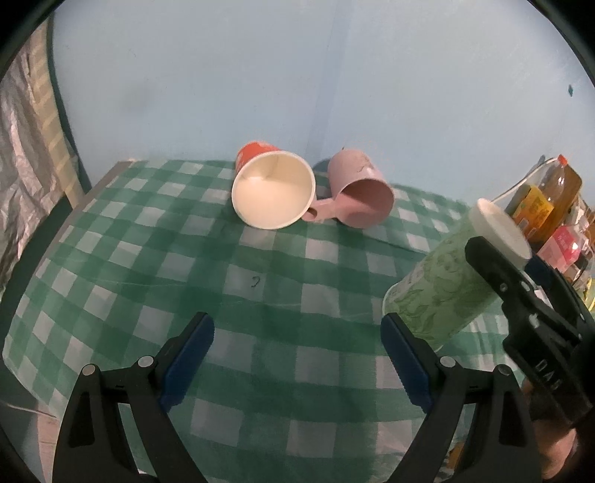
- sensor-to-checked worktop @ (156, 237) distance: 0.217m
- estimated depth of point (331, 155): 0.347m
- farther target (point (378, 185), point (299, 443)): point (378, 185)
- point (325, 225) distance to camera: 0.273m
- spatial distance the checked worktop @ (156, 237) to point (299, 443): 0.237m
- point (310, 377) depth from viewpoint: 0.156m
- camera depth of point (235, 375): 0.147m
- line length point (331, 155) to point (126, 222): 0.317m
